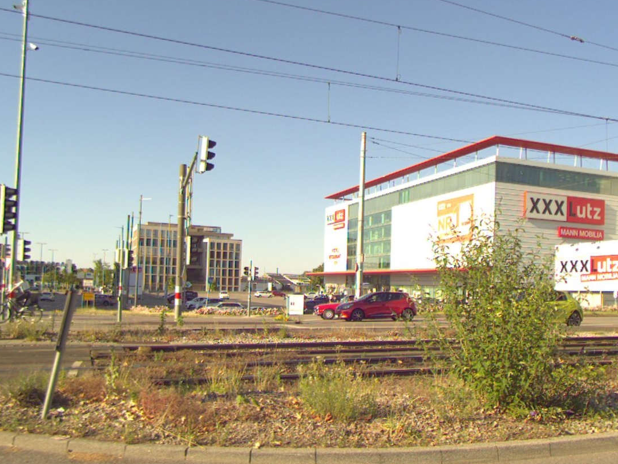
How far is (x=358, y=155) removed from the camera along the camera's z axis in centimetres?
3885

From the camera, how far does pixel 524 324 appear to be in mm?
5074

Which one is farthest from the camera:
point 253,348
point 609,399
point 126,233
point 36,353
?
point 126,233

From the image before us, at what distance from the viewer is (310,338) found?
15.0 m

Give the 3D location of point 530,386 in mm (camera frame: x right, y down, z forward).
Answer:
(2253, 1508, 5652)

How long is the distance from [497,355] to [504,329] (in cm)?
31

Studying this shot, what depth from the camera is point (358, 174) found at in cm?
3862

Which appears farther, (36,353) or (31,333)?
(31,333)

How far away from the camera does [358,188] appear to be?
3859 cm

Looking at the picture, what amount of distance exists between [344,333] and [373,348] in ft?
10.6

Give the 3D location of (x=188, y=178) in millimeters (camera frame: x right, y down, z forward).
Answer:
(-4923, -2076, 23136)

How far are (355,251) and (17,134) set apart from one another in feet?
72.9

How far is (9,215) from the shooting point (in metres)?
13.1

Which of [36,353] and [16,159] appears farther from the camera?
[16,159]

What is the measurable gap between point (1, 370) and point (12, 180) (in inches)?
623

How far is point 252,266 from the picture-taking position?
120 ft

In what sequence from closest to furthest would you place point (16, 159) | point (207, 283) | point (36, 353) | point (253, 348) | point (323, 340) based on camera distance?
point (36, 353), point (253, 348), point (323, 340), point (16, 159), point (207, 283)

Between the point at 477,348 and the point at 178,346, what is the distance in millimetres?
8665

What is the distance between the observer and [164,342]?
43.6ft

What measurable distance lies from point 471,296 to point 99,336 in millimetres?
10490

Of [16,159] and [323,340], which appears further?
[16,159]

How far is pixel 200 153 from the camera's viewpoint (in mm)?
18856

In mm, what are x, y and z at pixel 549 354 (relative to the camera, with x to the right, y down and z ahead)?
(2375, 1159, 5514)
